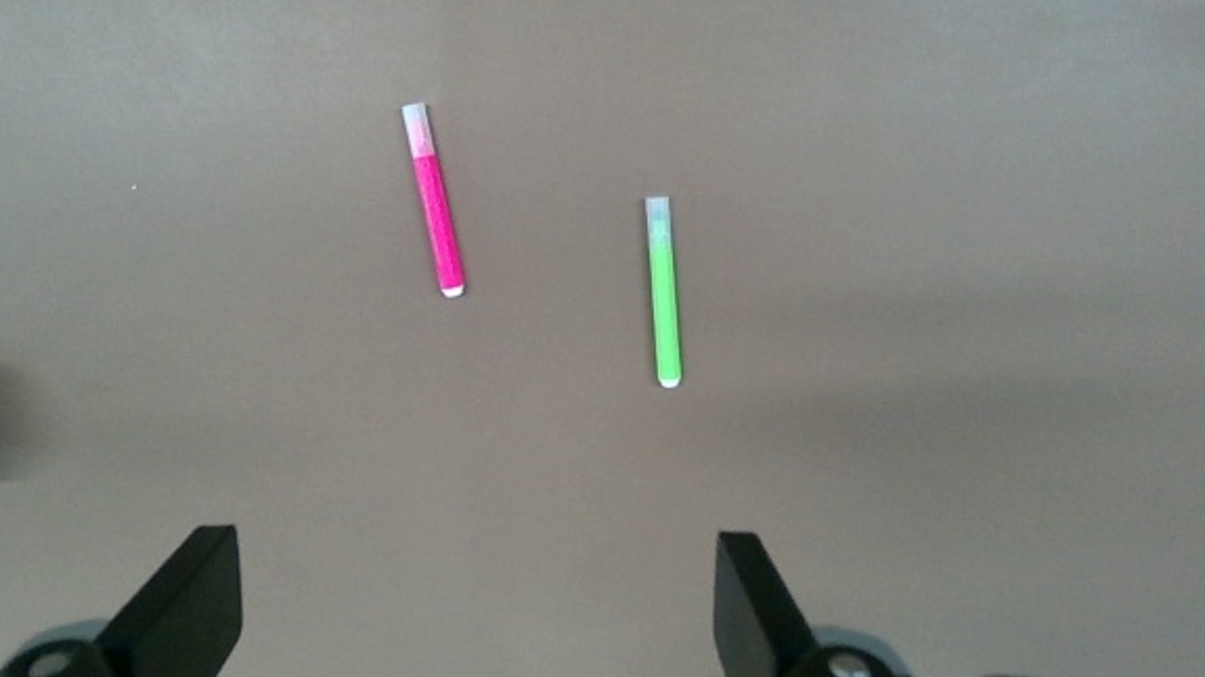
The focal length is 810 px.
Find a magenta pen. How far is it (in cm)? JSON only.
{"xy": [415, 116], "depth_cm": 55.1}
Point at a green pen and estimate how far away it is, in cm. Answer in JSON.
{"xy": [656, 206], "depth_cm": 55.4}
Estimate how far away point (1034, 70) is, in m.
0.54
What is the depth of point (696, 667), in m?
0.60
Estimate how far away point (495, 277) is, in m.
0.57
